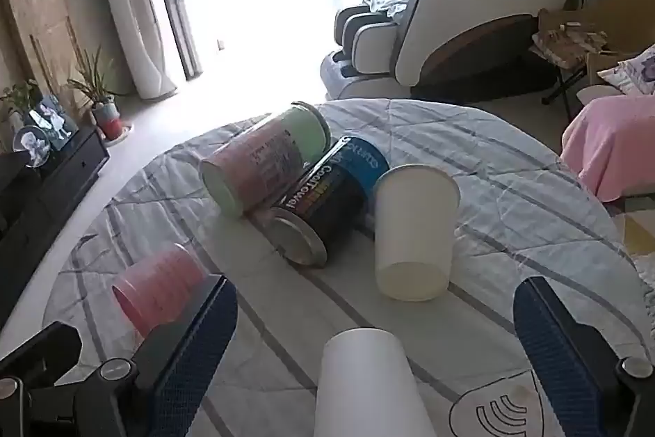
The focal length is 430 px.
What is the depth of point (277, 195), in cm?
43.1
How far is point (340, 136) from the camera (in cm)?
50.8
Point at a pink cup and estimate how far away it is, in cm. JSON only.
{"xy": [155, 289], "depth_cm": 27.2}
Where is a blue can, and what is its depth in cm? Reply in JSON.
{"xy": [313, 217], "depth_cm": 32.2}
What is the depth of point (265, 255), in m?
0.36
